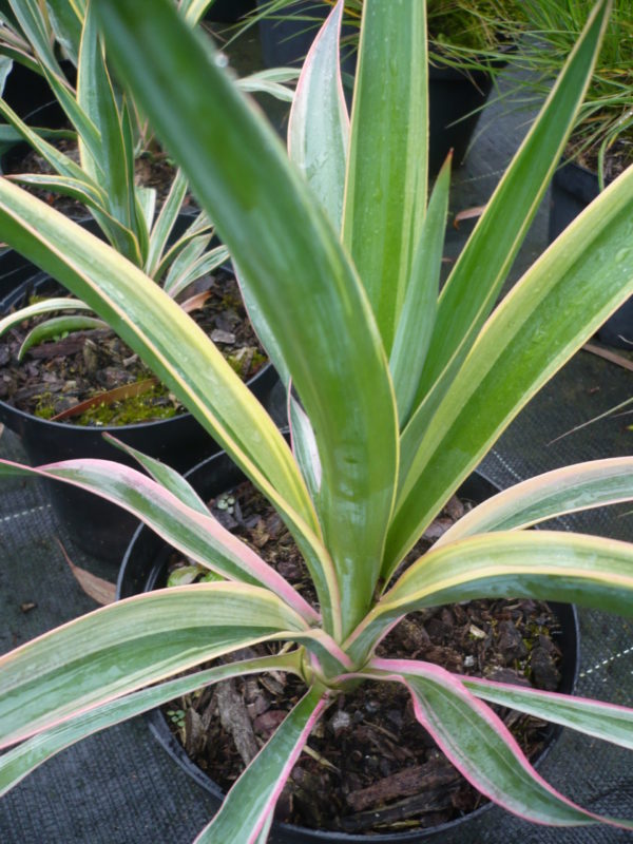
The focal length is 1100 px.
1. How long is it, the wood chip at (403, 785)?
A: 11.9 centimeters
B: 25.3 centimeters
C: 2.7 centimeters
D: 5.7 centimeters
D
2. When you look at this photo, can you tell me which of the two, the wood chip at (403, 785) or the green leaf at (419, 303), is positioned farther away from the camera that took it?
A: the wood chip
B: the green leaf
A
3. Estimate the real-world distance between the wood chip at (403, 785) and the green leaf at (419, 303).
A: 56.0 centimeters
B: 25.6 centimeters
B
